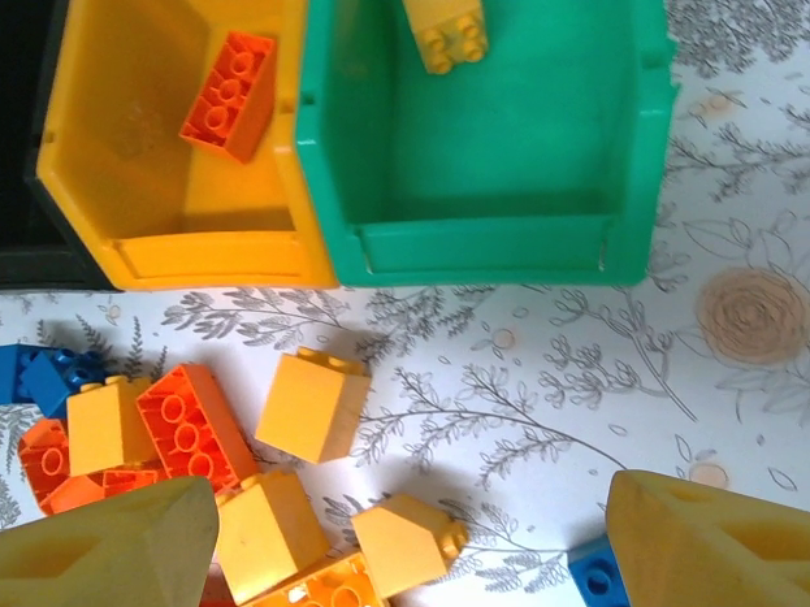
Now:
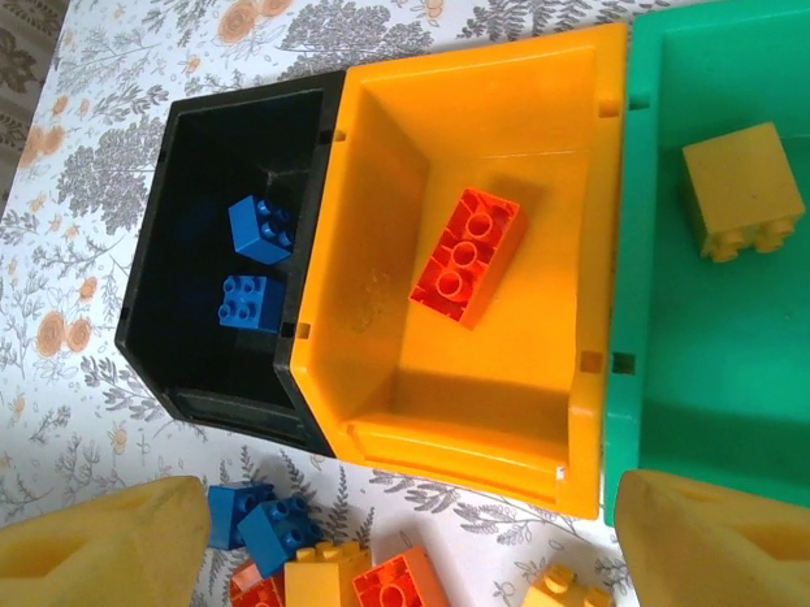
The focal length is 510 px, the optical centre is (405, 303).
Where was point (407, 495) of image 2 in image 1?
[196, 328]
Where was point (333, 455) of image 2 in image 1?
[110, 285]
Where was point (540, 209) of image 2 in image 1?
hidden
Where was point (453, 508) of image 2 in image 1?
[236, 329]
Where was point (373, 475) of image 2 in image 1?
[165, 317]
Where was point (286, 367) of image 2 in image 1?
[36, 177]
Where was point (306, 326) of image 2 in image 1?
[52, 132]
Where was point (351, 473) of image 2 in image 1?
[145, 321]
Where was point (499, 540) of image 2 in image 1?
[276, 346]
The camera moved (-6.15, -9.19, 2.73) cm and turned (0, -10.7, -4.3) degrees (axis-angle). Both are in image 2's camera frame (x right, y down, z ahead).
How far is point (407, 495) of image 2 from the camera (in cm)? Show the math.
Match in image 1: (196, 328)
Lens distortion: small
Without the rotation = (196, 328) rotated by (0, 10.7, 4.3) degrees = (299, 315)
Disparity in y = 315 - 495 = -180 px
Pixels from centre = 315 - 303 = 12 px
Depth = (focal length * move down - pixels from centre * move ahead) / disparity = (510 * (-9.19) - 12 * 2.73) / (-180) = (-4686.9 - 32.76) / (-180) = -4719.66 / (-180) = 26.2 cm
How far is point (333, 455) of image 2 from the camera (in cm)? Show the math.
Match in image 1: (110, 285)
Lens distortion: small
Without the rotation = (110, 285) rotated by (0, 10.7, 4.3) degrees = (228, 270)
Disparity in y = 270 - 455 = -185 px
Pixels from centre = 270 - 303 = -33 px
Depth = (focal length * move down - pixels from centre * move ahead) / disparity = (510 * (-9.19) - (-33) * 2.73) / (-185) = (-4686.9 - (-90.09)) / (-185) = -4596.81 / (-185) = 24.8 cm
